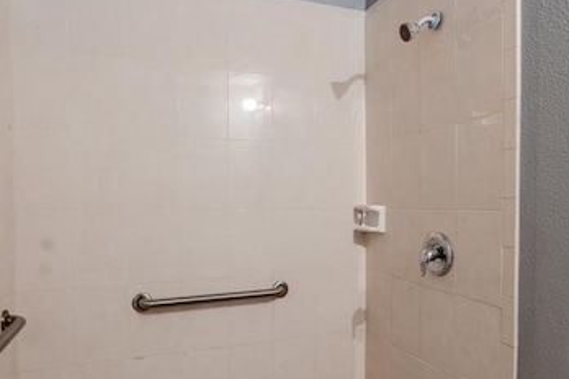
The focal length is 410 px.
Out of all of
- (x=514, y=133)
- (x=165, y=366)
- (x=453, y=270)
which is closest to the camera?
(x=514, y=133)

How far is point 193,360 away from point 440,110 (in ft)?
4.21

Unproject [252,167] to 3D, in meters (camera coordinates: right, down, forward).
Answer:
(-0.12, -0.08, 1.66)

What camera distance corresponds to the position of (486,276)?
3.85ft

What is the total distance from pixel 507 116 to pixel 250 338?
1214mm

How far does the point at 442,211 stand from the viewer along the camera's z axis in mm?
1356

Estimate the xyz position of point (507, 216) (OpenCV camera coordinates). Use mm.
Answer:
(618, 78, 1112)

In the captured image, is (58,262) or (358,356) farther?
(358,356)

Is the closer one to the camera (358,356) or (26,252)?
(26,252)

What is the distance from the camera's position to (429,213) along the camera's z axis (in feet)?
4.64

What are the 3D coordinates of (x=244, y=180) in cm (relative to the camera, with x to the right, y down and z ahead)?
(-15, -3, 165)

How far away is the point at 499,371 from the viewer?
112cm

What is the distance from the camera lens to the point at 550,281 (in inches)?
39.1

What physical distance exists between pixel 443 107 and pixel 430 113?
64mm

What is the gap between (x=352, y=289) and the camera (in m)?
1.79

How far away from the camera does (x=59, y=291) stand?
144 cm

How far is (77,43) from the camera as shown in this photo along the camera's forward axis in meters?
1.49

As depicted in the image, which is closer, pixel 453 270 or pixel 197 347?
pixel 453 270

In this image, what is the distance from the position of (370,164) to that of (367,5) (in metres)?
0.70

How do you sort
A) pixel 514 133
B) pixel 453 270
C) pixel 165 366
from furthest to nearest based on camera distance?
pixel 165 366, pixel 453 270, pixel 514 133

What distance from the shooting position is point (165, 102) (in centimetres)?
157

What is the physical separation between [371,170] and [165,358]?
1117 mm

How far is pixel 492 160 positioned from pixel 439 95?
330mm
